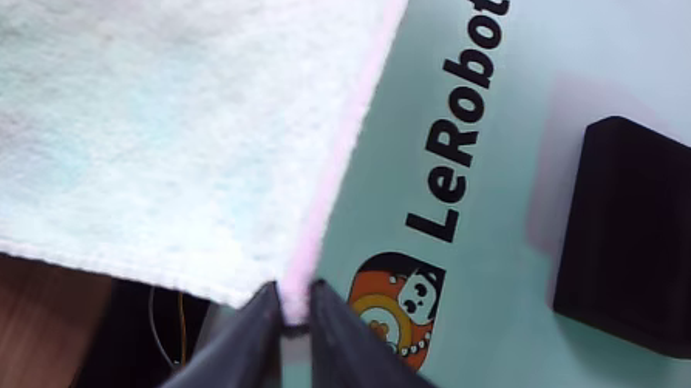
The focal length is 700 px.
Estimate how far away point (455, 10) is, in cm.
30.7
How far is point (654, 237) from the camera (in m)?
0.284
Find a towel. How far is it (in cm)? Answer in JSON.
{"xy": [76, 22], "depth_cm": 21.6}
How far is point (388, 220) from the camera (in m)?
0.273
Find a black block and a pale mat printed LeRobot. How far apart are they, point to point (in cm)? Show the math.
Black block: pixel (662, 238), depth ~ 28.4 cm
Pale mat printed LeRobot: pixel (461, 115), depth ~ 29.4 cm
Gap in the image plane ~ 9.3 cm
Depth gap = 29.4 - 28.4 = 1.0 cm
Straight-line distance = sqrt(gap in the image plane**2 + depth gap**2) = sqrt(9.3**2 + 1.0**2) = 9.4 cm
